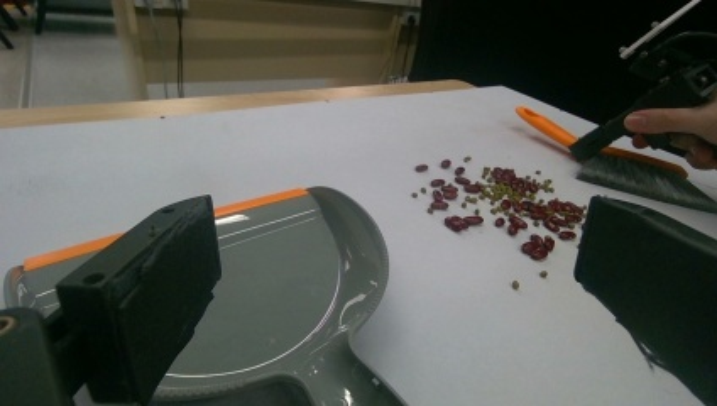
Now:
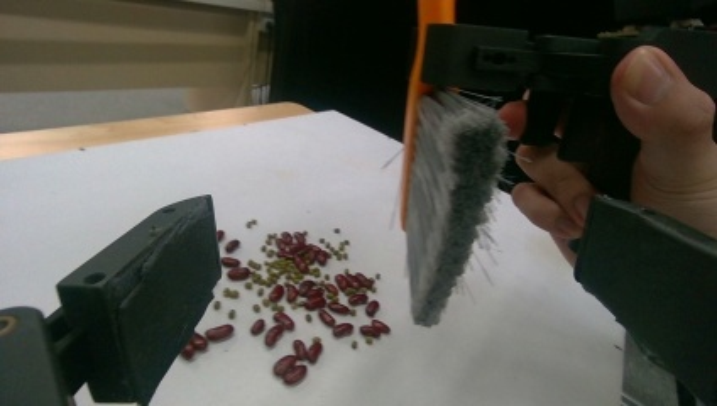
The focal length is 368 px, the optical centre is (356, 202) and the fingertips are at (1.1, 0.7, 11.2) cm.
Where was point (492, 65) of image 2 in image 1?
out of view
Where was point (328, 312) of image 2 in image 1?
[550, 222]
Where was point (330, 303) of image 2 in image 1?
[550, 217]
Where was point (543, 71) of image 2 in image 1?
out of view
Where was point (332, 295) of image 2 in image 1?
[550, 213]
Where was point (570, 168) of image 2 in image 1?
out of view
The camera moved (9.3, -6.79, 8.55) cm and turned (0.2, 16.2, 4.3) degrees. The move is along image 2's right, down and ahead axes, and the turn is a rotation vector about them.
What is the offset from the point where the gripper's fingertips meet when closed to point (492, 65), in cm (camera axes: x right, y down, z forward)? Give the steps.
In image 1: out of view, so can't triangulate
Estimated depth ≈ 13.9 cm
Right of the camera = (x - centre x) · depth / focal length = (492 - 356) · 13.9 / 368 = 5.1 cm
Down from the camera = (y - centre y) · depth / focal length = (65 - 202) · 13.9 / 368 = -5.2 cm
Offset = (right, down, depth) - fingertips = (5.1, -5.2, 13.9) - (1.1, 0.7, 11.2) = (4.0, -5.9, 2.7) cm
Is that point where the fingertips would close? no
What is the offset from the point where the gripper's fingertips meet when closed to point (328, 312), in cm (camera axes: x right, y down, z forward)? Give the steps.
In image 1: (550, 222)
Lens distortion: small
Without the rotation = (550, 222) rotated by (-0.2, -16.2, -4.3) degrees = (432, 212)
Parallax in x = 432 - 328 = 104 px
Pixels from centre = 432 - 356 = 76 px
Depth = (focal length · move right - pixels from centre · move ahead) / parallax = (368 · 9.3 - 76 · 8.55) / 104 = (3422.4 - 649.8) / 104 = 2772.6 / 104 = 26.7 cm
Right of the camera = (x - centre x) · depth / focal length = (328 - 356) · 26.7 / 368 = -2.0 cm
Down from the camera = (y - centre y) · depth / focal length = (312 - 202) · 26.7 / 368 = 8.0 cm
Offset = (right, down, depth) - fingertips = (-2.0, 8.0, 26.7) - (1.1, 0.7, 11.2) = (-3.1, 7.3, 15.5) cm
Is that point where the fingertips would close? no
